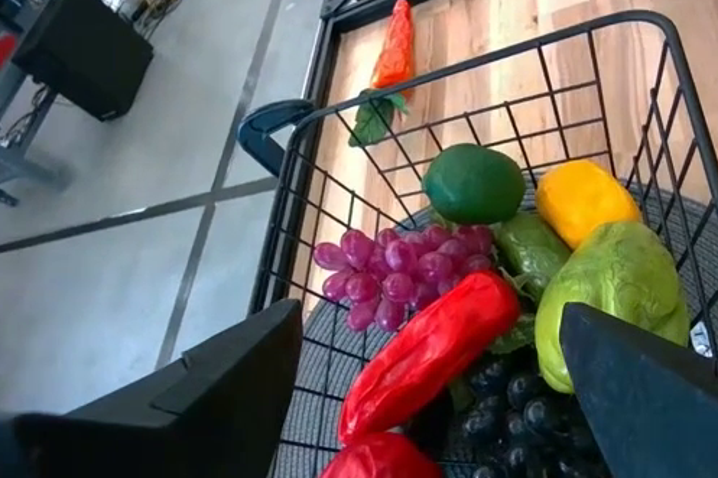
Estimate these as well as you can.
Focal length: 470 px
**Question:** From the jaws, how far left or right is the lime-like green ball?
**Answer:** Right: 3.2 cm

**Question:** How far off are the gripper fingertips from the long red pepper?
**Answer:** Around 13.9 cm

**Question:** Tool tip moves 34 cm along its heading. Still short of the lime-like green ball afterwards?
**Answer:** No

